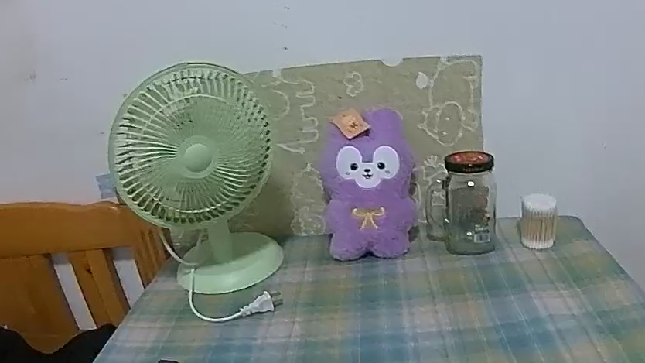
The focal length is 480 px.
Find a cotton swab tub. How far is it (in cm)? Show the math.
Pixel: (539, 220)
Endpoints: (535, 249), (539, 193)
Apparent span = sqrt((539 - 535)^2 + (249 - 193)^2) = 56 px
True span ≈ 8.4 cm
Depth = focal length * true span / apparent span = 480 * 8.4 / 56 = 72.0 cm
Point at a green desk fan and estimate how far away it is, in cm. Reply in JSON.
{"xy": [199, 176], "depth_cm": 54.0}
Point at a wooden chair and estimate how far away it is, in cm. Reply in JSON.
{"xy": [13, 261], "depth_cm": 77.5}
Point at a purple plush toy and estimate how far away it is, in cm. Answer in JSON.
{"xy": [369, 188], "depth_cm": 67.8}
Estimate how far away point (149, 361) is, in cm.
50.5
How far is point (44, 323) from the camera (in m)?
0.84
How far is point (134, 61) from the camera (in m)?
0.67
